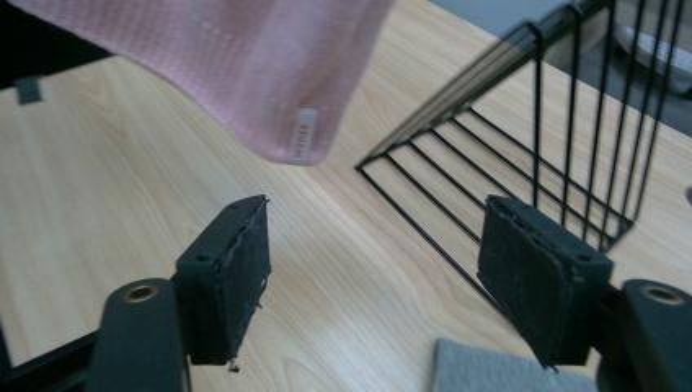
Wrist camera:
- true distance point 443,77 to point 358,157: 173 mm
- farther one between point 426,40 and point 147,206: point 426,40
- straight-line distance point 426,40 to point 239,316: 484 mm
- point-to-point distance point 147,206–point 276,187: 108 mm
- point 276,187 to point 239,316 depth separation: 237 mm
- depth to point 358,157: 340 mm
